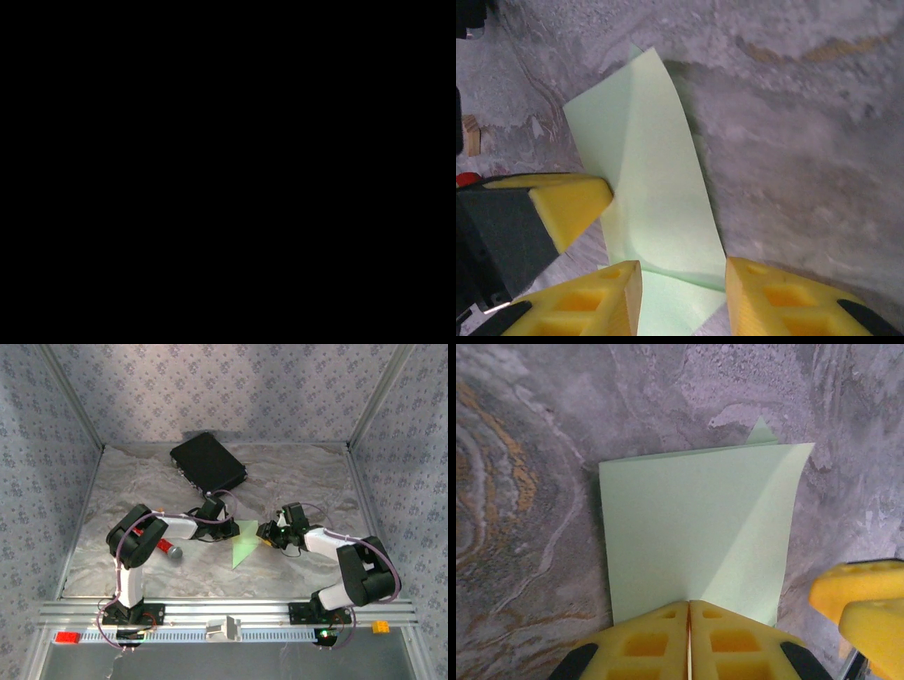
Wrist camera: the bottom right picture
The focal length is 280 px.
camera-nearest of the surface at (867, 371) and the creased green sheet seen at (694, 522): The creased green sheet seen at (694, 522).
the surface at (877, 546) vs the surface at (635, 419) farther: The surface at (877, 546).
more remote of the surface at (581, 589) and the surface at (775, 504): The surface at (775, 504).
